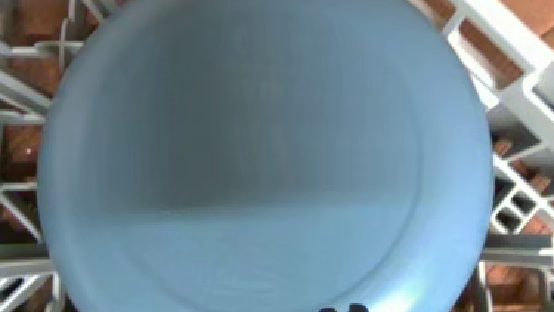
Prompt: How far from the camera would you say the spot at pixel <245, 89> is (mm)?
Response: 183 millimetres

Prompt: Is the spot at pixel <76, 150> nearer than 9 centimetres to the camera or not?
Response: No

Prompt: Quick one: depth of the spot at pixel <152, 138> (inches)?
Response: 7.2 inches

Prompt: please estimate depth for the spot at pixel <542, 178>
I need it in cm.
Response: 25.5 centimetres

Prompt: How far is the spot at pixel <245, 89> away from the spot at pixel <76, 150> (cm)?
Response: 6.7 centimetres

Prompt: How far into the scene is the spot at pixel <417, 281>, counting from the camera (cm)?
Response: 16.6 centimetres

